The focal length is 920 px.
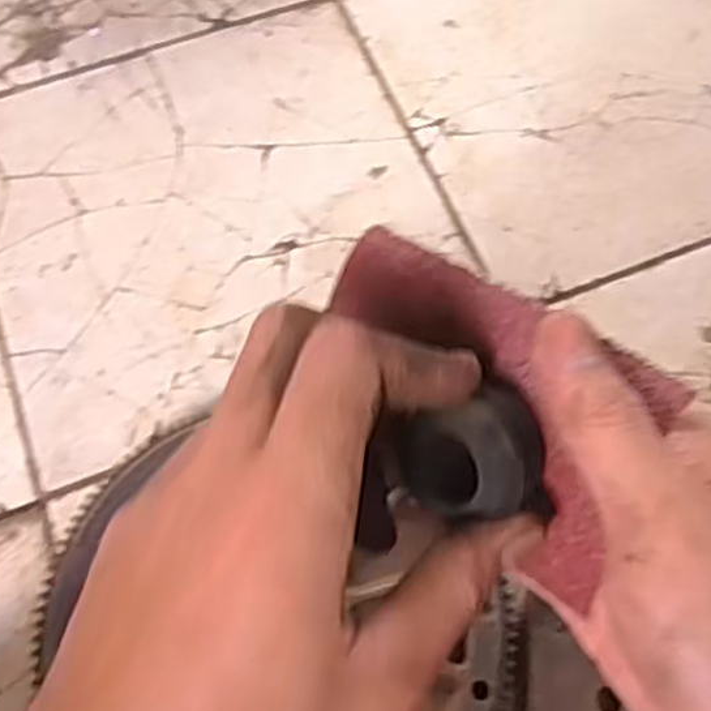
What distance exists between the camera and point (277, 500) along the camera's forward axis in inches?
7.23

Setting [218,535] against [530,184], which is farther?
[530,184]

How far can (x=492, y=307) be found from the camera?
23.4cm

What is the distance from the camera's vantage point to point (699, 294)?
0.79 meters

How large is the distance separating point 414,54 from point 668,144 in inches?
10.24

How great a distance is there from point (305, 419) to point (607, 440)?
66mm

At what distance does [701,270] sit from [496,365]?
0.63 m

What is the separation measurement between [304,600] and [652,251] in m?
0.70

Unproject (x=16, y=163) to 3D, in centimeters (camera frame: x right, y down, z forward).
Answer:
(-31.4, -17.9, 84.0)

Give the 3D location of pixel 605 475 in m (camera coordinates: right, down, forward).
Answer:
(0.054, 0.025, 0.199)

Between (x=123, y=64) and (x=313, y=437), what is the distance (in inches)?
31.24

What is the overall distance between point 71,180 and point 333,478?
724 millimetres

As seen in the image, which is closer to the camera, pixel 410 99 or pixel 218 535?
pixel 218 535

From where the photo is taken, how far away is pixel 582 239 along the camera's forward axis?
0.81 metres

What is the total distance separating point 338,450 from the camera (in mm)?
188

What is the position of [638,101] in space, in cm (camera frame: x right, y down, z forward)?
(27.5, -24.8, 87.0)

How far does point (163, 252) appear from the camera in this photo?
80.4 centimetres

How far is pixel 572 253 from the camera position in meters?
0.81

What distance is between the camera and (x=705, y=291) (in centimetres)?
79.4

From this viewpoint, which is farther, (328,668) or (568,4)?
(568,4)

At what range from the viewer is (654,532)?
18.5 centimetres
